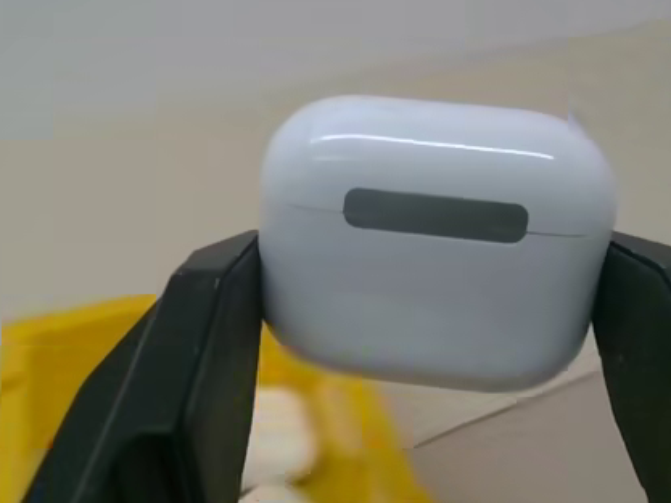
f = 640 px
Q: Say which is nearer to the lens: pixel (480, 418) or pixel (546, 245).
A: pixel (546, 245)
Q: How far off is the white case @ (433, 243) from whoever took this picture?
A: 86 mm
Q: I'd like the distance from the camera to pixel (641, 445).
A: 80 mm
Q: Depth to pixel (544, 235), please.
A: 83 mm
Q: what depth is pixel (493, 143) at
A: 83 mm
